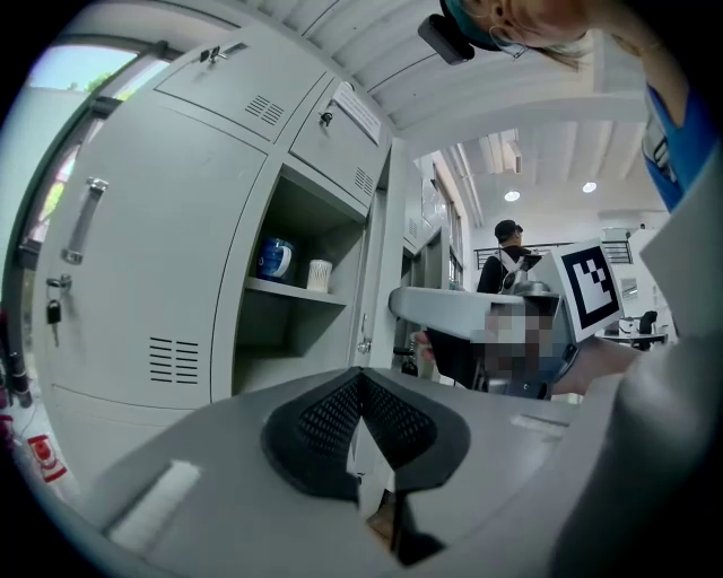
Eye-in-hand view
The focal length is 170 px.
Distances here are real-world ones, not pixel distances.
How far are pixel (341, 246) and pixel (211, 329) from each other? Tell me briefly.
It comes to 38.0 centimetres.
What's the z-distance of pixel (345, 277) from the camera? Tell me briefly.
About 46.5 centimetres from the camera.
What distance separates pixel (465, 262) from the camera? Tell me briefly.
Its depth is about 484.6 centimetres.
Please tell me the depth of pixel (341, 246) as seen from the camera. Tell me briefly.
Maybe 48.9 centimetres.
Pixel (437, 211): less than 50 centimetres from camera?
No.
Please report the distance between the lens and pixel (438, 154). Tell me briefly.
Somewhere near 313.5 centimetres.
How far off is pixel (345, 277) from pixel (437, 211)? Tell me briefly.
Looks like 84.1 centimetres.
